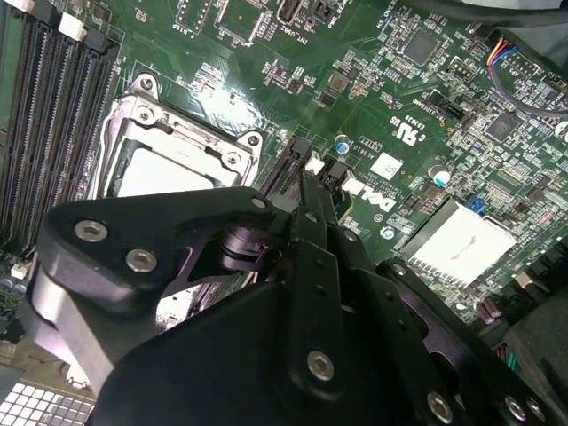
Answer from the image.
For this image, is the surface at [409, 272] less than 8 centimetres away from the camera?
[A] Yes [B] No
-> [B] No
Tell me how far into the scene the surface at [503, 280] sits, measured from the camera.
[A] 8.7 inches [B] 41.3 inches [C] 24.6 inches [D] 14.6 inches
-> [A] 8.7 inches
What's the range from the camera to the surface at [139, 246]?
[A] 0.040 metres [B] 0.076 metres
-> [B] 0.076 metres
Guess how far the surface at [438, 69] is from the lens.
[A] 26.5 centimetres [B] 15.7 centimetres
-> [B] 15.7 centimetres
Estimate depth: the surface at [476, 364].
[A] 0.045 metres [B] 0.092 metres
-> [B] 0.092 metres
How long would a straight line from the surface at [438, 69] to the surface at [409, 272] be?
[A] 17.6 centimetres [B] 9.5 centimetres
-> [B] 9.5 centimetres
